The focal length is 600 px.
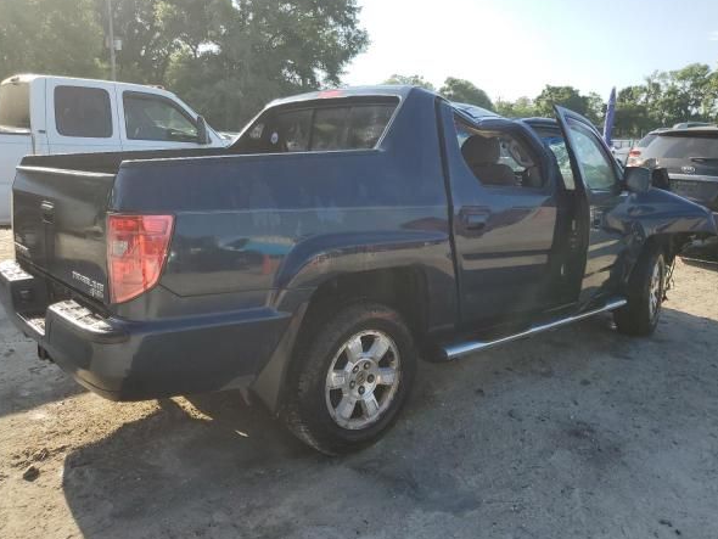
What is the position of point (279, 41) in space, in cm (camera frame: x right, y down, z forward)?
(-512, -1461, 3837)

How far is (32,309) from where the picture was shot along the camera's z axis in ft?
10.2

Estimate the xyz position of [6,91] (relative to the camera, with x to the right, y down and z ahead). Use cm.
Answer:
(-466, -235, 788)

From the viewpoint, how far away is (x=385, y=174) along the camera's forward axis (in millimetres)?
2940

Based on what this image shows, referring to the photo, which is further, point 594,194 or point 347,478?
point 594,194

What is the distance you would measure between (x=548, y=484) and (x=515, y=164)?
2154mm

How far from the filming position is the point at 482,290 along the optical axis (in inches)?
136

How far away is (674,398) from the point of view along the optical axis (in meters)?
3.90

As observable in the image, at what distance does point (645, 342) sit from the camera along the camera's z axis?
5.00 m

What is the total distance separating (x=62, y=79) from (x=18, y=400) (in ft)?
16.8

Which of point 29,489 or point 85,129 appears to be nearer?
point 29,489

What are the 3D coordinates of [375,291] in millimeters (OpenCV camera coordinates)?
(86, 115, 3121)

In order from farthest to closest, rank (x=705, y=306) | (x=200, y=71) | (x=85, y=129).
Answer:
(x=200, y=71) > (x=85, y=129) > (x=705, y=306)

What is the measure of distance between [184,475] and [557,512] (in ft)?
5.68

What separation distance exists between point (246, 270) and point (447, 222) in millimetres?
1198

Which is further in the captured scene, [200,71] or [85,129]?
[200,71]

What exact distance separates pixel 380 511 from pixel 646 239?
3.40 metres

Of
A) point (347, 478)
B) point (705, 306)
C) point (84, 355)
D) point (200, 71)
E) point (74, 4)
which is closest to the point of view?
point (84, 355)

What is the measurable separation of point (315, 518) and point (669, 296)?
553cm

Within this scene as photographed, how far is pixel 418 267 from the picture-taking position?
3.07 m

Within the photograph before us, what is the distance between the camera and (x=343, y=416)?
2.96 metres

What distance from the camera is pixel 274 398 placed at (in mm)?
2666

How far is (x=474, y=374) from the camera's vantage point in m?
4.21
